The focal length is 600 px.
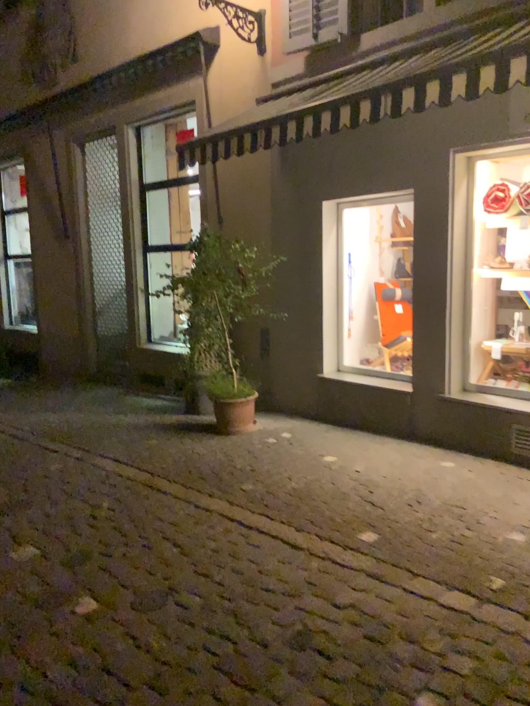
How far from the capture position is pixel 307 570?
3282 mm

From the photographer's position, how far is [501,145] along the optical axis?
14.7 ft

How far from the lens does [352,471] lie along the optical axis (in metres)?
4.69

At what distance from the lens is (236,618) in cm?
285

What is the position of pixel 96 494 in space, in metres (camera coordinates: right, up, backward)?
(-1.27, -1.07, -4.53)

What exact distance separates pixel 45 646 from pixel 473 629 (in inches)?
74.4

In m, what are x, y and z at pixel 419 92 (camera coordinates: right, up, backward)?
(0.92, 1.54, -3.53)

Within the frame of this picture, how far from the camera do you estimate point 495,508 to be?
3850mm

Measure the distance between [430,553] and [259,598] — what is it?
1.02m

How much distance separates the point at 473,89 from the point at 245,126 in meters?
2.02

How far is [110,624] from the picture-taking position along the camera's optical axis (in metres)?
2.83

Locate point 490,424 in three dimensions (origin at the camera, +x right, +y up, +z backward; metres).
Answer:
(1.79, -0.57, -4.77)

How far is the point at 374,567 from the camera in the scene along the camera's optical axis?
325 centimetres

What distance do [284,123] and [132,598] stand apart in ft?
10.9

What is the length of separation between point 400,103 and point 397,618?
2.87m

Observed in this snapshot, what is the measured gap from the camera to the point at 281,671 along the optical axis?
95.8 inches

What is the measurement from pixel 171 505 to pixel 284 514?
84 centimetres

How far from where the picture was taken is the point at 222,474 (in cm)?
484
